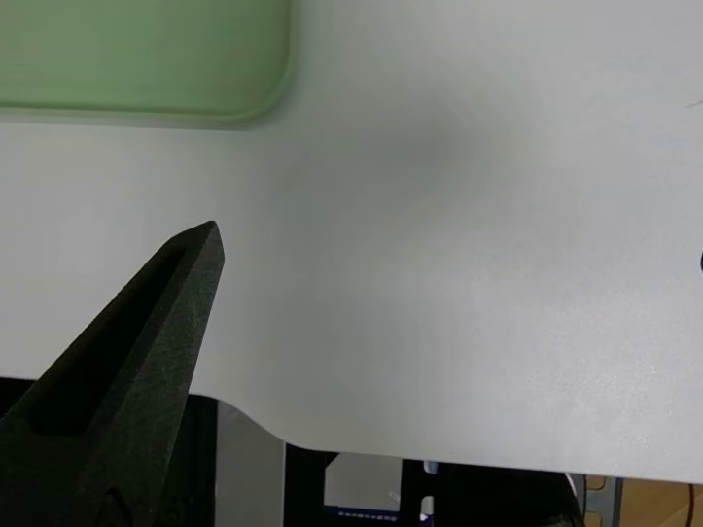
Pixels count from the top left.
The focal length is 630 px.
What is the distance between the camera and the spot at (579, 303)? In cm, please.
30.2 centimeters
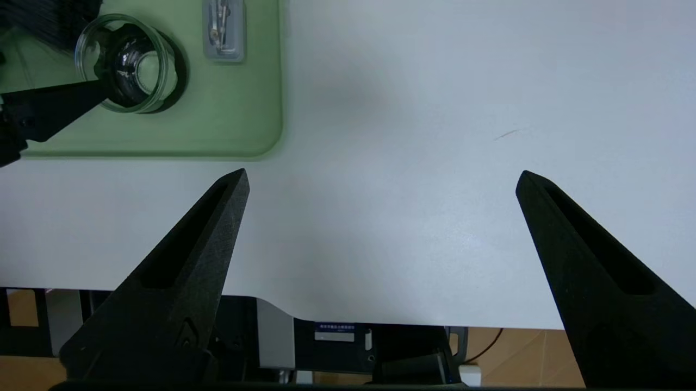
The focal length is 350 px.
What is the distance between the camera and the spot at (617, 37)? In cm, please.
29.6 centimeters
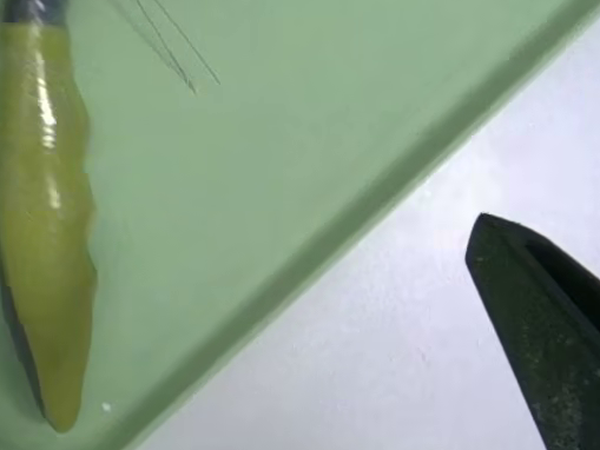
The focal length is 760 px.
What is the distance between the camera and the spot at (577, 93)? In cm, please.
27.8 centimeters
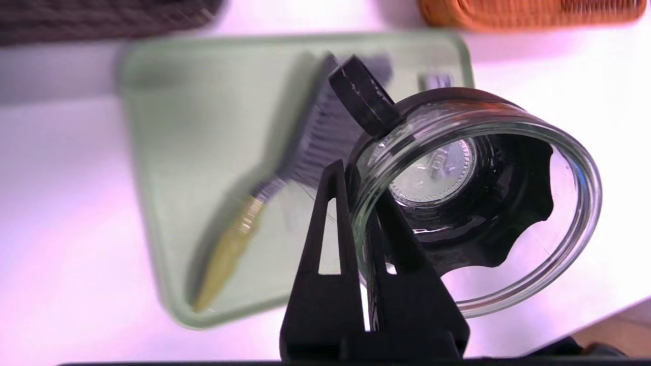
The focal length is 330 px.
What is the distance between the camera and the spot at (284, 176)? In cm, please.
30.6 centimeters
